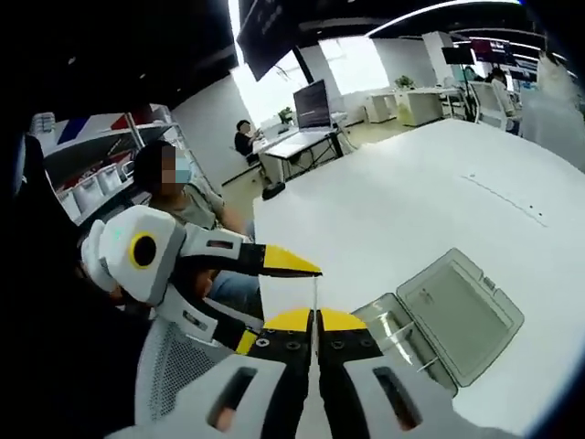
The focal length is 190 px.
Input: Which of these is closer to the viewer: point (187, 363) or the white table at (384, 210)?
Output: point (187, 363)
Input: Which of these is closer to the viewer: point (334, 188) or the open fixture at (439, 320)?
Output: the open fixture at (439, 320)
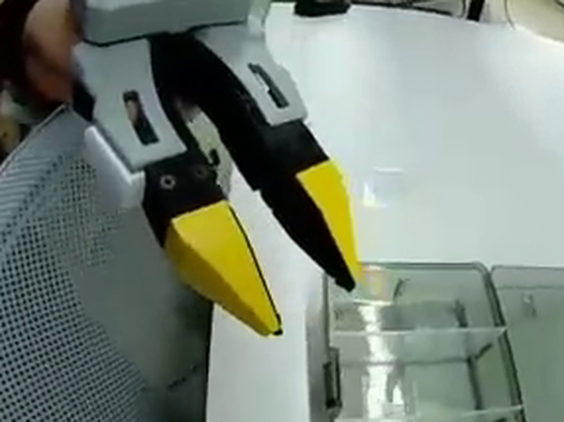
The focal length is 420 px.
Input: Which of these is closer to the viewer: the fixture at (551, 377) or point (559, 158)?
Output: the fixture at (551, 377)
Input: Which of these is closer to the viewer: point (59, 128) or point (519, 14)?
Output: point (59, 128)
